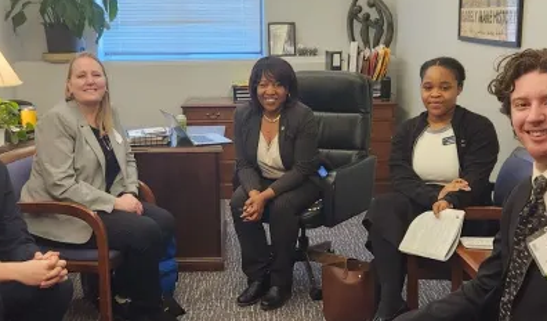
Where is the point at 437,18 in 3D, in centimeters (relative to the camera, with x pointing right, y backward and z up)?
(109, -449, 95)

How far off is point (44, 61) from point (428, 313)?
14.2ft

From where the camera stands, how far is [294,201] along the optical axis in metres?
3.31

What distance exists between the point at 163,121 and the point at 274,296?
8.89 feet

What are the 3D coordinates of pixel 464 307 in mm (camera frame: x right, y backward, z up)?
(509, -1790, -393)

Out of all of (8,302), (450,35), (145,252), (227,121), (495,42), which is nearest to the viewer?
(8,302)

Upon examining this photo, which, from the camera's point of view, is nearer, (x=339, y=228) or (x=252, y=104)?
(x=252, y=104)

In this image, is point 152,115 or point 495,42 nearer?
point 495,42

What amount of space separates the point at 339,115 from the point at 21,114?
1.96m

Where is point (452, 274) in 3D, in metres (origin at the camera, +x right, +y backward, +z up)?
(0.72, -2.69, -0.46)

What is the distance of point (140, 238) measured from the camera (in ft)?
9.44

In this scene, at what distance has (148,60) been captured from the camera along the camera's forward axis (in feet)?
18.5

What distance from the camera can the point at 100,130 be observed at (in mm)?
3031

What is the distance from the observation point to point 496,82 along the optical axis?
1.72 meters

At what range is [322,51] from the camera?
5.68 metres

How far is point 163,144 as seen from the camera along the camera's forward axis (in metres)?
3.63

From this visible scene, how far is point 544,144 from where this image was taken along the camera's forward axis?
59.9 inches

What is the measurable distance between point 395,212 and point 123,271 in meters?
1.26

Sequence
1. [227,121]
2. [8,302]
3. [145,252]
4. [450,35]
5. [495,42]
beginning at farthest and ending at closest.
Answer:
[227,121] → [450,35] → [495,42] → [145,252] → [8,302]

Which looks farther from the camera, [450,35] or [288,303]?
[450,35]

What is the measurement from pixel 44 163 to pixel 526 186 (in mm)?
1979

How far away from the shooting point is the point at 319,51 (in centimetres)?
567

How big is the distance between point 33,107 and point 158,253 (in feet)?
7.70
